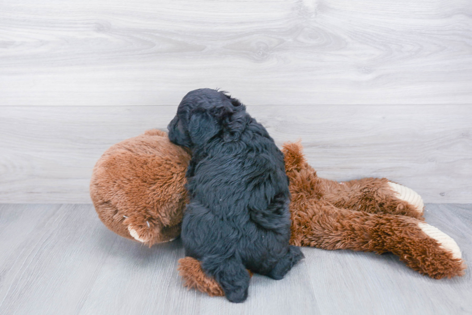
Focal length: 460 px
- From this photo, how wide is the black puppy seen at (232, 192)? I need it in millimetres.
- Best guess: 140 mm.
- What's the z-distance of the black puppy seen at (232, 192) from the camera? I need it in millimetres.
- Approximately 618 mm.
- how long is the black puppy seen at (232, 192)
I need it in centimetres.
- Somewhere around 28.9 cm.
